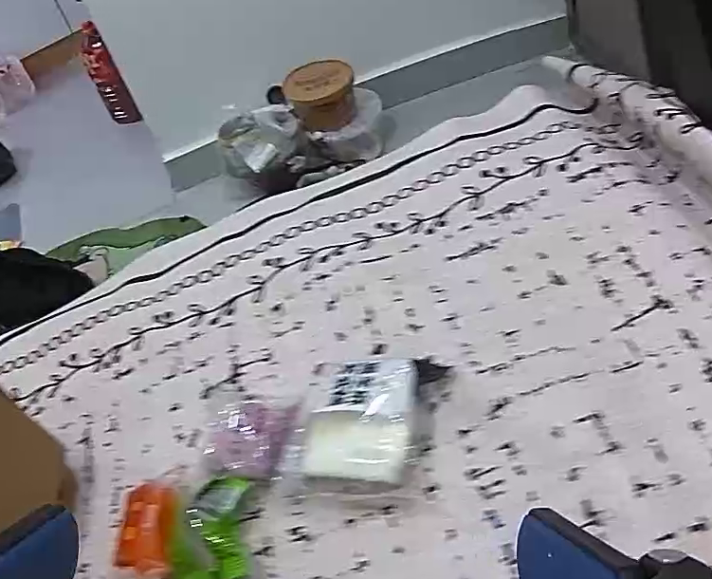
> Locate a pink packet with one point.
251,436
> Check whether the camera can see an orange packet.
Yep
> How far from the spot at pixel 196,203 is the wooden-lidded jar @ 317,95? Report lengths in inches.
Roughly 13.2 inches in a straight line.
